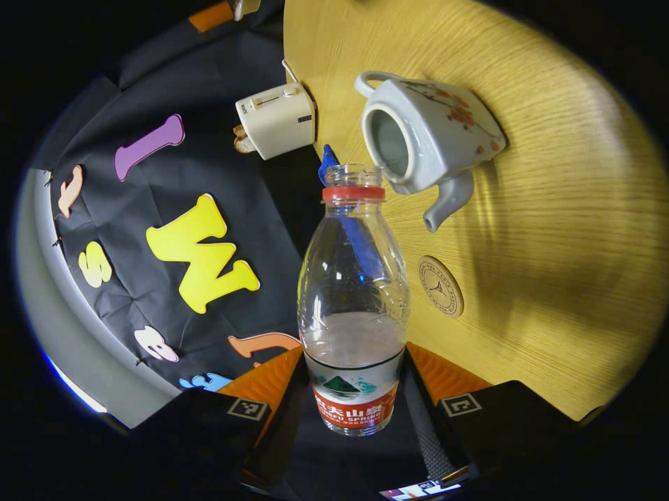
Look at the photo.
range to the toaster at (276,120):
326mm
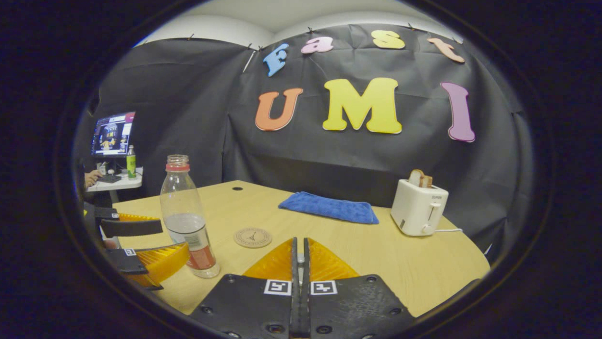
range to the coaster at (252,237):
324mm
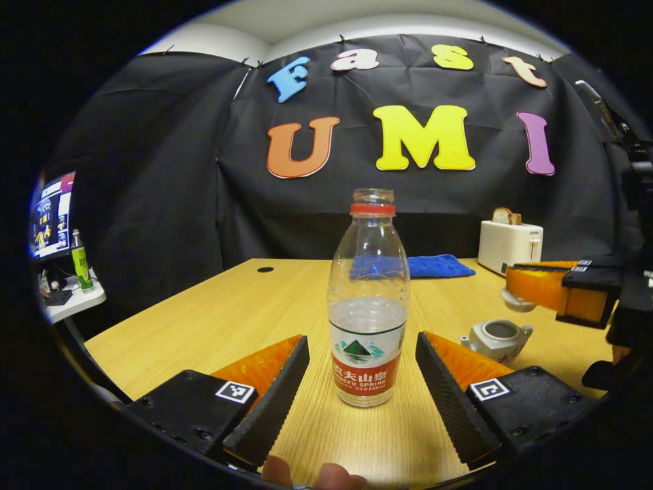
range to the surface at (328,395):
167mm
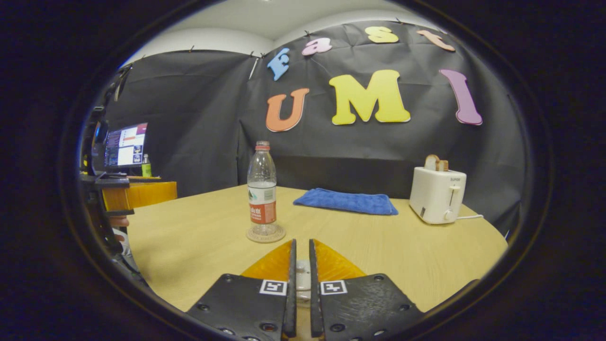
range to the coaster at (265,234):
307mm
